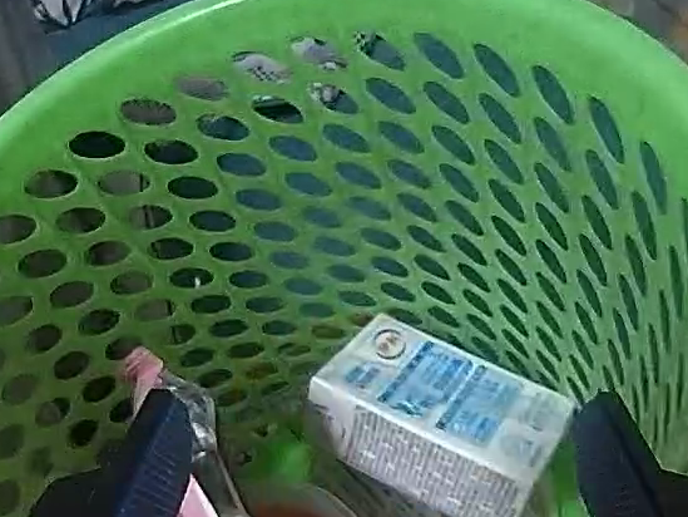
Would the centre of the photo get closer to the green basket located at (463, 149) if the green basket located at (463, 149) were nudged slightly leftward?
Yes.
With the gripper at the image centre, which of its sides is less likely to bump the green basket located at (463, 149), left or right?
Left.
